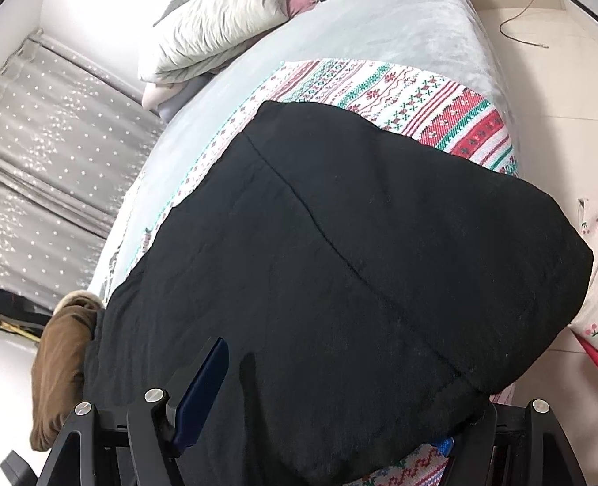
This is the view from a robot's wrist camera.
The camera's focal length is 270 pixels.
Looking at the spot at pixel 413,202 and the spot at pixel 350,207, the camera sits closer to the spot at pixel 413,202.
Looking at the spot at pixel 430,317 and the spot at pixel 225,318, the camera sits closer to the spot at pixel 430,317.
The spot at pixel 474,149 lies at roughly 132 millimeters from the camera.
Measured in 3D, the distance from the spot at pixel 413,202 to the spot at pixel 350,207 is 33 millimeters.
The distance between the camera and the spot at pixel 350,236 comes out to 125 millimeters.
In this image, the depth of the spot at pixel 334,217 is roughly 137 millimeters.
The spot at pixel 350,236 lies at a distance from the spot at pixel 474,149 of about 99 millimeters.
